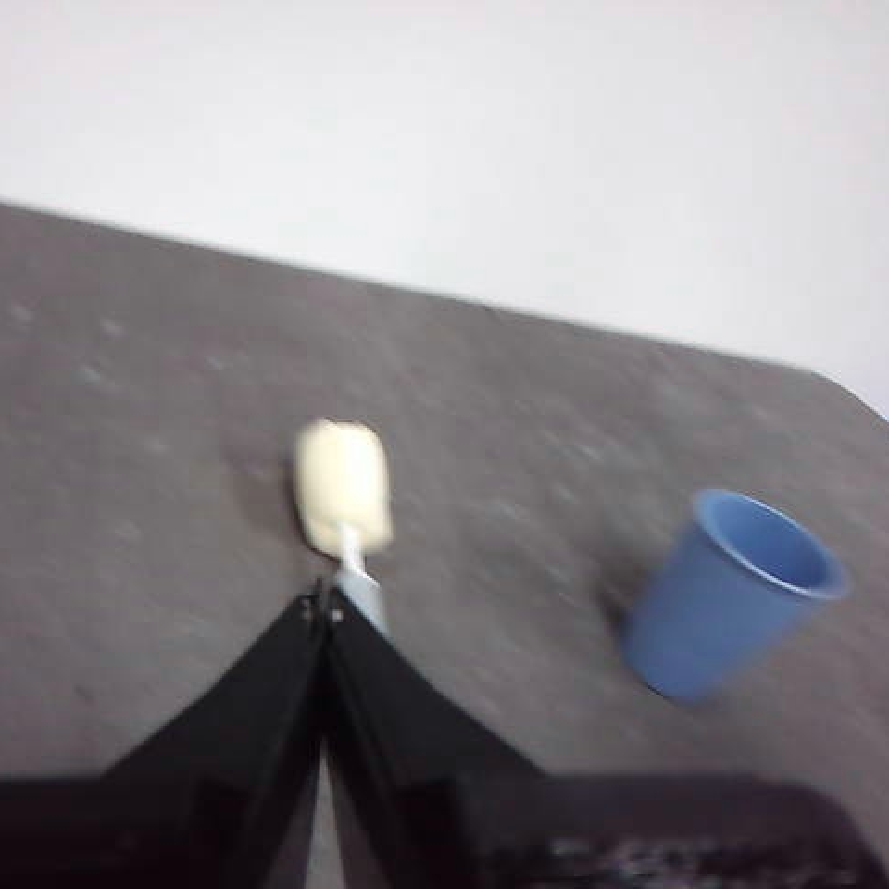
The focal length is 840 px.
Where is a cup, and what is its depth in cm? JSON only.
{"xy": [745, 575], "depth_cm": 43.9}
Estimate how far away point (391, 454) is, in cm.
61.2
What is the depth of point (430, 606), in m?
0.49
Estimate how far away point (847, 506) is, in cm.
80.3
